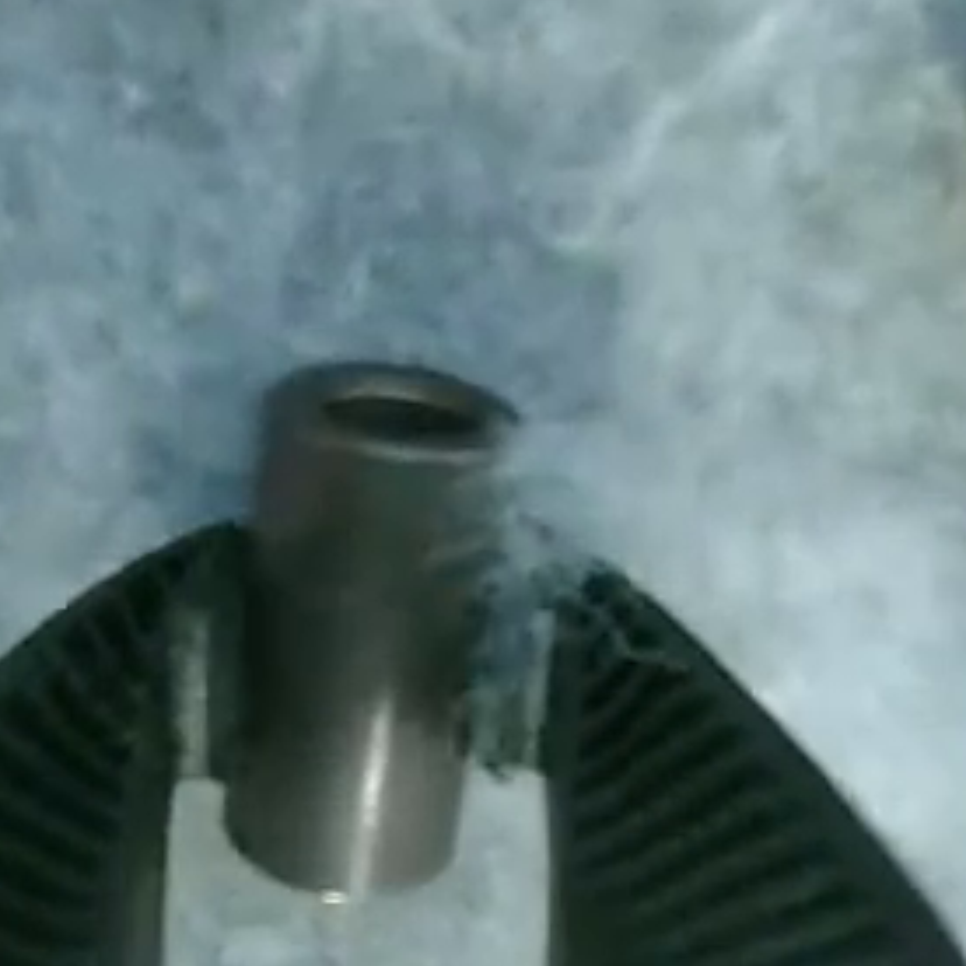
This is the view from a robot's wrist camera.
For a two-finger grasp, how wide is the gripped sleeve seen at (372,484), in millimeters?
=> Probably around 17 mm.
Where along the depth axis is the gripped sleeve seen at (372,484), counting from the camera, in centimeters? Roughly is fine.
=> 10 cm, roughly.
